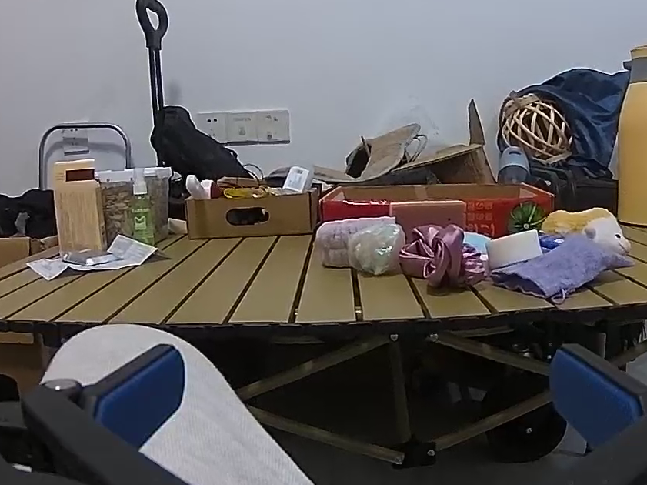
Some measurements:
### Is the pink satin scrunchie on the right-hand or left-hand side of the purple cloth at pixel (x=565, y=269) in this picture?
left

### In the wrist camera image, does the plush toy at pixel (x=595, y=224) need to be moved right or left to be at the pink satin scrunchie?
left

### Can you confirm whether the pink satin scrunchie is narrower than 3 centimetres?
No

